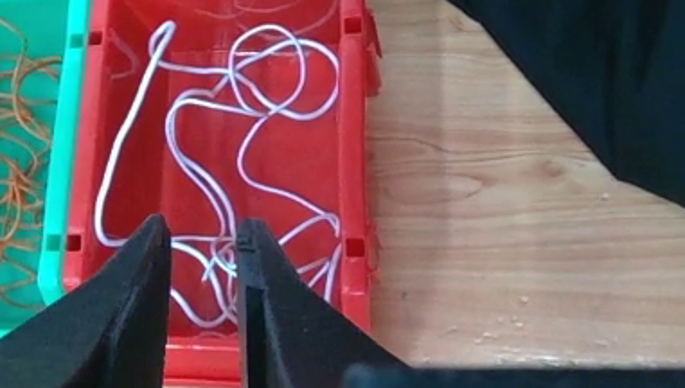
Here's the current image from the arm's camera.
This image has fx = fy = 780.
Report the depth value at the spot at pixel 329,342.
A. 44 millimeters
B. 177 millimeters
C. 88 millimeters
C.

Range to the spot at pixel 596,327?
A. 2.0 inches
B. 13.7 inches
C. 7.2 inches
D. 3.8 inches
B.

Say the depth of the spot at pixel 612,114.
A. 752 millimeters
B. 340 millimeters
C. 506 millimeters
B.

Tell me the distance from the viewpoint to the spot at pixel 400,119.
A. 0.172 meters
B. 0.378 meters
B.

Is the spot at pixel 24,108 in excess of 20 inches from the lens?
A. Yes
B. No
B.

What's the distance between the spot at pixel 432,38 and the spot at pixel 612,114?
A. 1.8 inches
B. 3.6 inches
B.

